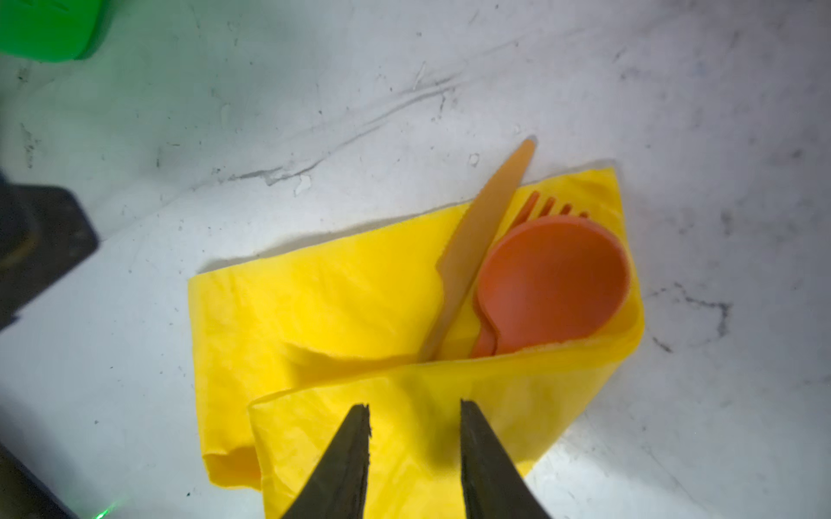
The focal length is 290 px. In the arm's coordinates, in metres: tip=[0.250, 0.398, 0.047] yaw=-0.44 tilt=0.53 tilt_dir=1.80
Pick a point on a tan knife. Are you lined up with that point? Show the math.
Tan knife: pixel (460, 262)
Going straight down, the gripper lands at: (417, 399)
Gap right in the picture ≈ 0.013 m
Gap up in the picture ≈ 0.045 m
Picture right, in the arm's axes = (cos(yaw), sin(yaw)) = (cos(-0.44), sin(-0.44)) = (0.905, -0.426)
Picture up, in the arm's axes = (-sin(yaw), cos(yaw)) = (0.426, 0.905)
Move = gap right × picture right + gap up × picture up = 0.013 × (0.905, -0.426) + 0.045 × (0.426, 0.905) = (0.031, 0.035) m
Goal = tip + move = (0.250, 0.398) + (0.031, 0.035) = (0.281, 0.433) m
Length of the move = √(0.031² + 0.035²) = 0.047 m
Lined up (within 0.02 m)? 0.047 ≥ 0.02, so no
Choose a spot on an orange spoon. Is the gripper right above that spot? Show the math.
Orange spoon: pixel (552, 289)
Going straight down, the gripper lands at: (417, 399)
Gap right in the picture ≈ 0.043 m
Gap up in the picture ≈ 0.039 m
Picture right, in the arm's axes = (cos(yaw), sin(yaw)) = (cos(-0.44), sin(-0.44)) = (0.905, -0.426)
Picture up, in the arm's axes = (-sin(yaw), cos(yaw)) = (0.426, 0.905)
Move = gap right × picture right + gap up × picture up = 0.043 × (0.905, -0.426) + 0.039 × (0.426, 0.905) = (0.056, 0.017) m
Goal = tip + move = (0.250, 0.398) + (0.056, 0.017) = (0.306, 0.415) m
Length of the move = √(0.056² + 0.017²) = 0.059 m
Lined up (within 0.02 m)? 0.059 ≥ 0.02, so no
